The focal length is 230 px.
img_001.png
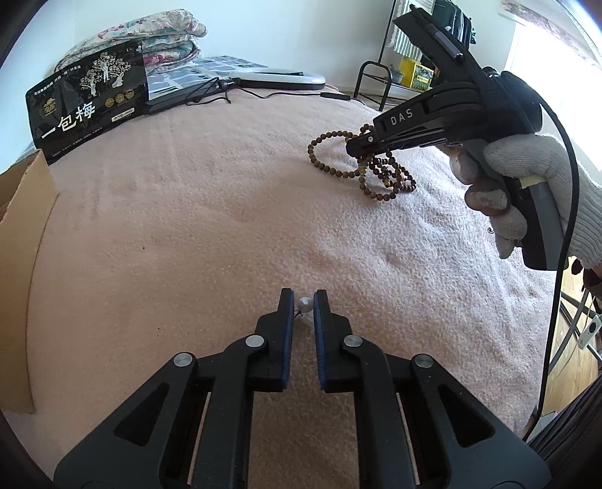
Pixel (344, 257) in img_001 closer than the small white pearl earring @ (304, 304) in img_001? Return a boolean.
False
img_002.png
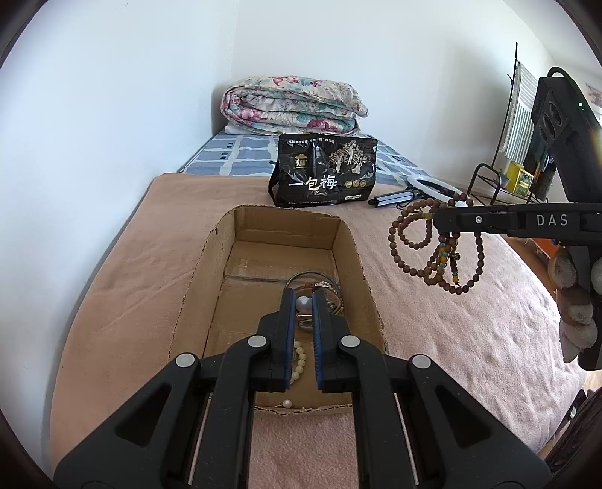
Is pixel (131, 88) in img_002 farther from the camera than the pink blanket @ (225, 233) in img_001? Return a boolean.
True
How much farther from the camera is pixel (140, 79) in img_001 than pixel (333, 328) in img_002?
171 mm.
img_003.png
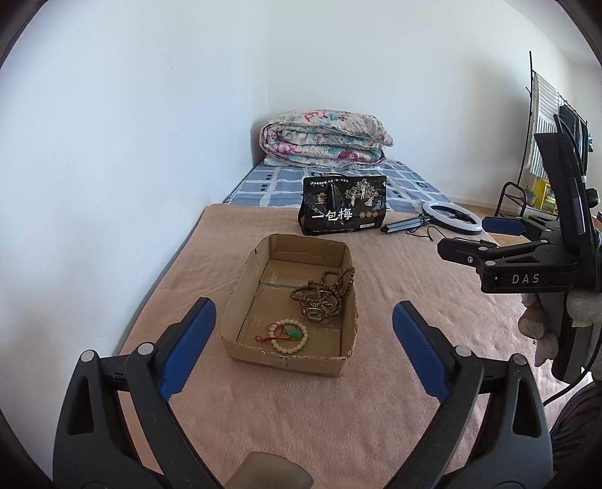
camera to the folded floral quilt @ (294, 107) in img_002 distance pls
1027 mm.
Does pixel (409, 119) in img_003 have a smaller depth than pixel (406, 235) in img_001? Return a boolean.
False
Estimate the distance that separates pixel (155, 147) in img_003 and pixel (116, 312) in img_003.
338 mm.
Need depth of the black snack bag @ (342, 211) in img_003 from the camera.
594 mm.
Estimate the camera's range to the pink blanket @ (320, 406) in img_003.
237 mm.
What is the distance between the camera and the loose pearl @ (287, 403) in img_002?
170 mm.
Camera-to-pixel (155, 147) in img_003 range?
395 mm.
